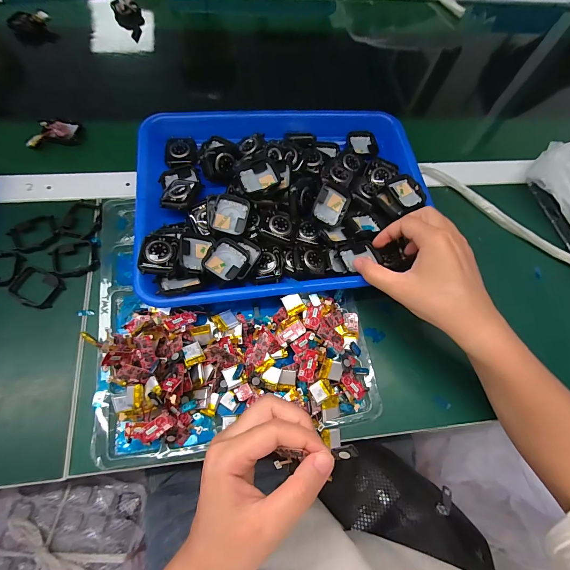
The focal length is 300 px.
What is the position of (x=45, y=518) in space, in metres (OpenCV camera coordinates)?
(-0.527, 0.516, 0.639)

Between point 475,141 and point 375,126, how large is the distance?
2.020 ft

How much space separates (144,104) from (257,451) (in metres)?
1.15

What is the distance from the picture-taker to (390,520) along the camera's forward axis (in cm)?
33.3

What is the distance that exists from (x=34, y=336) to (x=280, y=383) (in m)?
0.25

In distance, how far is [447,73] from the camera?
143.8 centimetres

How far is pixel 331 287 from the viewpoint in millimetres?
301

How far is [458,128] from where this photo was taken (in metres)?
0.87

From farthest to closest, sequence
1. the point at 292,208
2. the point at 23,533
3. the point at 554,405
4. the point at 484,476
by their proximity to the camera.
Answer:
the point at 23,533
the point at 484,476
the point at 292,208
the point at 554,405

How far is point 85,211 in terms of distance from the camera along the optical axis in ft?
1.16

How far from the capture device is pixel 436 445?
593mm

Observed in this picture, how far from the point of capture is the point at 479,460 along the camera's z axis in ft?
1.75

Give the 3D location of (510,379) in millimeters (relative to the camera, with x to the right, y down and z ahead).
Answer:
(184, 77, 244)

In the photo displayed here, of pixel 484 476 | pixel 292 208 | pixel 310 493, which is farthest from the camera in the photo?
pixel 484 476

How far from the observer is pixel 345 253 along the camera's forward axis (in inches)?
12.93

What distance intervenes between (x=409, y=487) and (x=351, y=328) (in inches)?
8.28

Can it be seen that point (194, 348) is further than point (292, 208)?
No

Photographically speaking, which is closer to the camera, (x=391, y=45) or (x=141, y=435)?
(x=141, y=435)

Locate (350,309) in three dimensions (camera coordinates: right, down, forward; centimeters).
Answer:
(7.0, 2.7, 32.5)

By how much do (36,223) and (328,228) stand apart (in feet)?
1.05

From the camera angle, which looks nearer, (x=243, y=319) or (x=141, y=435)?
(x=141, y=435)

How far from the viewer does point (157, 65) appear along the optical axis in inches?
37.17

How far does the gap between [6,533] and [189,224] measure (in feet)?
2.81
